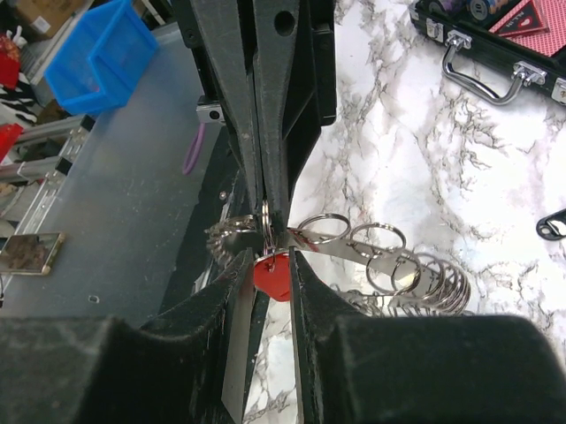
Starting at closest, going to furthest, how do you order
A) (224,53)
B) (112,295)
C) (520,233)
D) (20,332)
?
(20,332), (224,53), (520,233), (112,295)

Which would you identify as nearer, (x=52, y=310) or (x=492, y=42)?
(x=492, y=42)

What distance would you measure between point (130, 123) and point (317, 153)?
17.66 inches

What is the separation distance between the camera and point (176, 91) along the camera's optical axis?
682mm

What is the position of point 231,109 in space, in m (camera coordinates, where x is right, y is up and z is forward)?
(-0.022, 0.042, 0.139)

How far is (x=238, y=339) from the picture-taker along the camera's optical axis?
0.114 m

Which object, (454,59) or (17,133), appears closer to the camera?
(454,59)

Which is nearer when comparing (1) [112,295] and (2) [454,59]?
(2) [454,59]

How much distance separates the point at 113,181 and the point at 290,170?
0.561 meters

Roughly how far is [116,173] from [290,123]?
577mm

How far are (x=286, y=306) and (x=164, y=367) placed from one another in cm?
33.2

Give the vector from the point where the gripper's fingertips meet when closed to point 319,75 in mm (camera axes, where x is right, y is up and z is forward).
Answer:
(23, 89, 25)

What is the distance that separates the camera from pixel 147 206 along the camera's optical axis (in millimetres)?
551

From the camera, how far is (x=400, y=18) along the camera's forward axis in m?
0.511

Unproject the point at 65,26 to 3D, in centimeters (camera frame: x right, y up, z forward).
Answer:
(-122.9, 105.3, 192.1)

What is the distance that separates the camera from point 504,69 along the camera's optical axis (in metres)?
0.373

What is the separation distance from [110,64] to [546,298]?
0.804 m

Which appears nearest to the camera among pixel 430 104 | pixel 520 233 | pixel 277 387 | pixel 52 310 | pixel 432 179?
pixel 520 233

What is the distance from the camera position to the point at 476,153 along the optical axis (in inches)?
14.22

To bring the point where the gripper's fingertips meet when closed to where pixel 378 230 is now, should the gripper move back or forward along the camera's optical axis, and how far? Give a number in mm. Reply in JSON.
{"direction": "forward", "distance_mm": 219}

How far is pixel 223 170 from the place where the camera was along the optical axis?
51.4 cm

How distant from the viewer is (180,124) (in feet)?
2.032

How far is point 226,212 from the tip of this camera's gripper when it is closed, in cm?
32.9

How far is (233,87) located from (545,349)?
0.431 ft

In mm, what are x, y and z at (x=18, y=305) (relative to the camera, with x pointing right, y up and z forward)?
(-448, -153, 575)

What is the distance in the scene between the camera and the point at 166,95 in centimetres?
69.0

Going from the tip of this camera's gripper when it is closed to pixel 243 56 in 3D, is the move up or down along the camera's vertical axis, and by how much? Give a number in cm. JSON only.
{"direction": "up", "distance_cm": 8.2}
